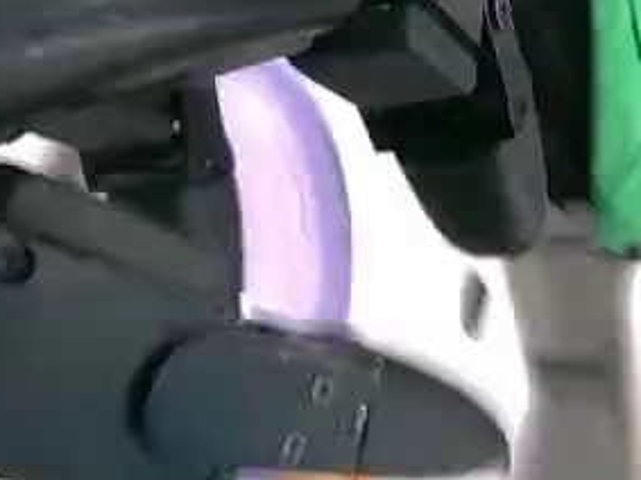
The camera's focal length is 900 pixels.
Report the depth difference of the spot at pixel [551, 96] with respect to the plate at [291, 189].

0.438 m

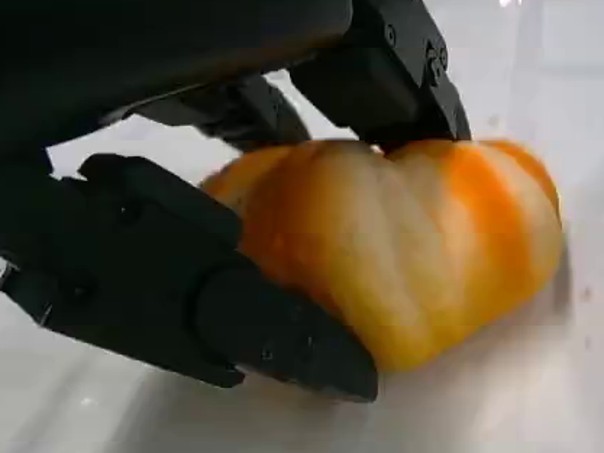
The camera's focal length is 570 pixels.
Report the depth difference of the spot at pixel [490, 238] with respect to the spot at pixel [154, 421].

-0.035 m

